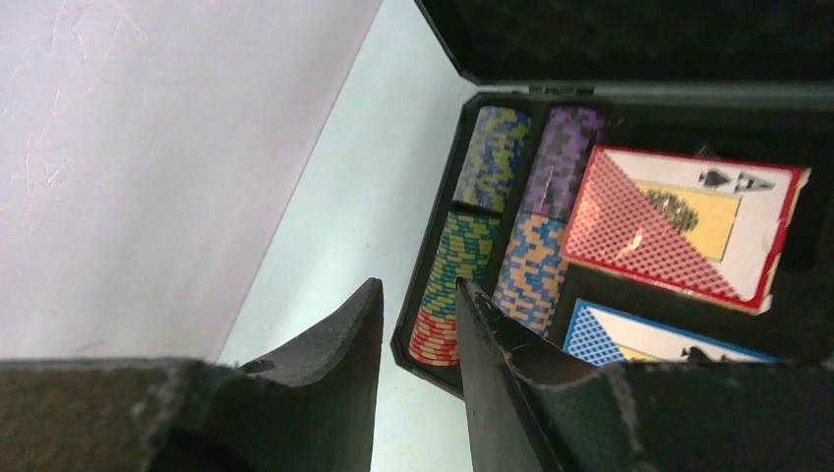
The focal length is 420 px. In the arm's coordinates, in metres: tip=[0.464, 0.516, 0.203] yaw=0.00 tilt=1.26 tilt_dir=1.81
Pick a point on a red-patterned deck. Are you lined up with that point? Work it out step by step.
Red-patterned deck: at (680, 221)
Spot straight below the gripper: (545, 317)
Offset right in the image ≈ 0.075 m
Offset up in the image ≈ 0.039 m
Image right, in the arm's axes = (cos(yaw), sin(yaw)) = (cos(0.00), sin(0.00)) = (1.000, 0.000)
Image up, in the arm's axes = (-sin(yaw), cos(yaw)) = (0.000, 1.000)
Move = offset right × image right + offset up × image up = 0.075 × (1.000, 0.000) + 0.039 × (0.000, 1.000) = (0.075, 0.039) m
Target = tip + move = (0.464, 0.516) + (0.075, 0.039) = (0.539, 0.555) m
Distance to move = √(0.075² + 0.039²) = 0.085 m
Lined up (within 0.02 m)? 0.085 ≥ 0.02, so no
